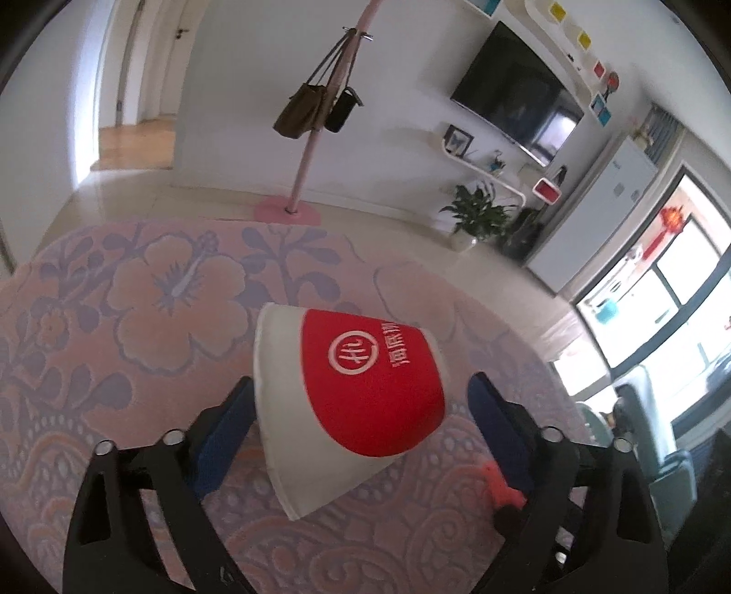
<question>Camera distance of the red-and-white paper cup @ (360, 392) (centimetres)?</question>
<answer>10.5 cm</answer>
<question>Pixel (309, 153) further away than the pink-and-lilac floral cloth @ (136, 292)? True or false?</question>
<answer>true</answer>
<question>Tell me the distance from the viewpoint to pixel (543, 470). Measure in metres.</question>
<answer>0.058 m</answer>
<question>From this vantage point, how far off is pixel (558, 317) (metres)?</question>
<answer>2.064 m</answer>
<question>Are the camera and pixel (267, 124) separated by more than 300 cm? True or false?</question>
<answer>false</answer>
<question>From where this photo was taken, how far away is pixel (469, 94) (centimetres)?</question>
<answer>114.1 cm</answer>
